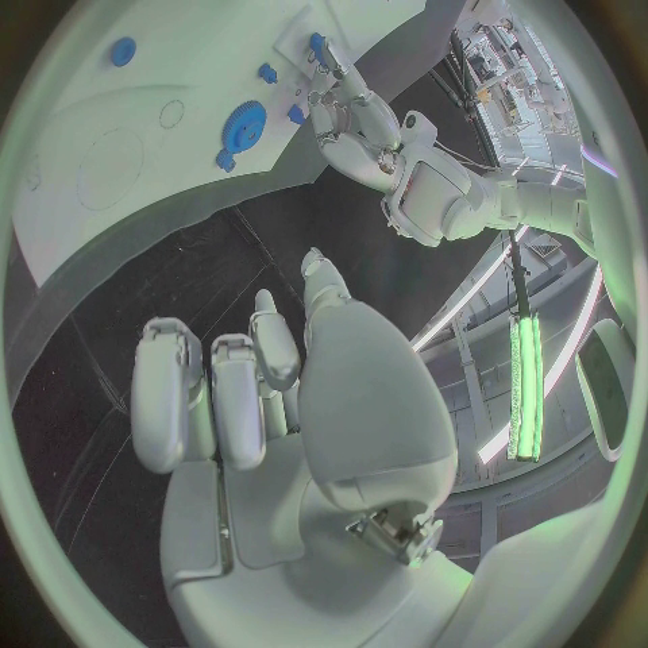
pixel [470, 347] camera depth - 238.2 cm
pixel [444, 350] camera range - 245.5 cm
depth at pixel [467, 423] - 202.9 cm
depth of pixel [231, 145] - 16.7 cm
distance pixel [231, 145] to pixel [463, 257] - 152.9 cm
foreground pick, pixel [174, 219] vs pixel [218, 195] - pixel [174, 219]
